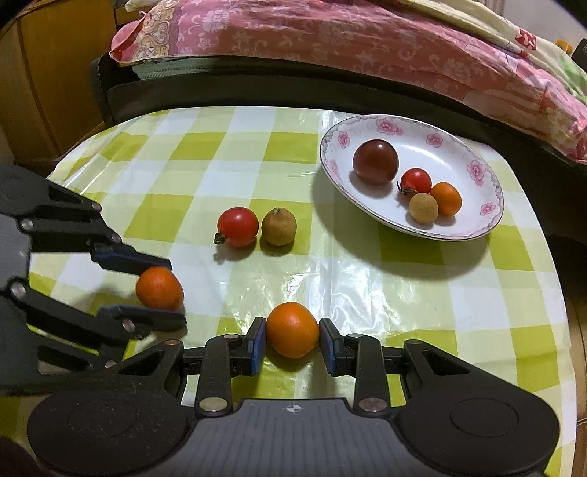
1. In the frame, which way do you look from the orange fruit located at <292, 330> to find the red cherry tomato located at <237, 224>: down or up?
up
2. Check this for me: is the red cherry tomato located at <237, 224> wider than 2.8 inches? (yes/no)
No.
3. Is the orange fruit located at <292, 330> narrow enough to fit in a gripper that opens to 2 inches? (yes/no)
Yes.
